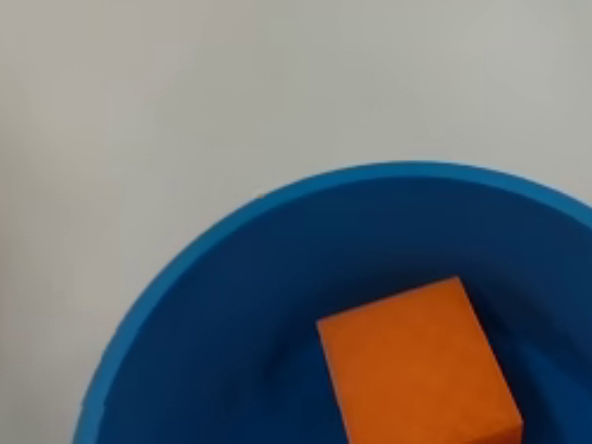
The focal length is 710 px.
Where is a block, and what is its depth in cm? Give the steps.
Location: (416, 371)
Endpoints: (338, 402), (494, 357)
Span in pixels = sqrt((494 - 338)**2 + (402 - 357)**2) = 162 px
Real span ~ 5.6 cm
Depth = focal length * real span / span in pixels = 710 * 5.6 / 162 = 24.5 cm
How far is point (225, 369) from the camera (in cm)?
25.9
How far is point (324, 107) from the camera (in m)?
0.413
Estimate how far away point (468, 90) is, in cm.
40.6
